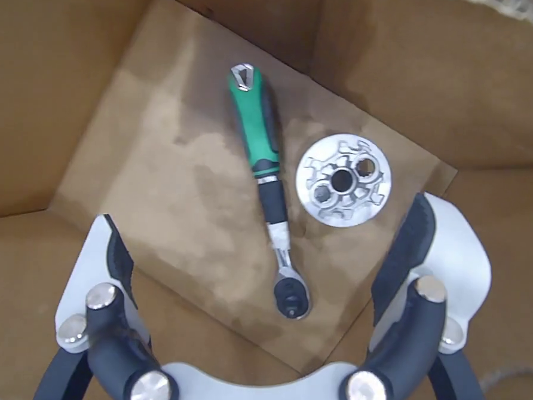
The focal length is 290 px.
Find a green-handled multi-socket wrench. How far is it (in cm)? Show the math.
Pixel: (248, 88)
Edges: (244, 64), (298, 318)
Apparent size = sqrt((298 - 244)^2 + (318 - 64)^2) = 260 px
Physical size ≈ 19.7 cm
Depth = focal length * physical size / apparent size = 290 * 19.7 / 260 = 22.0 cm
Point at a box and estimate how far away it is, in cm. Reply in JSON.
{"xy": [78, 16], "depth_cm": 18.1}
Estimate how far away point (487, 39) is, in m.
0.093
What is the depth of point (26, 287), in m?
0.175
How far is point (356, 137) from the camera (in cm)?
21.8
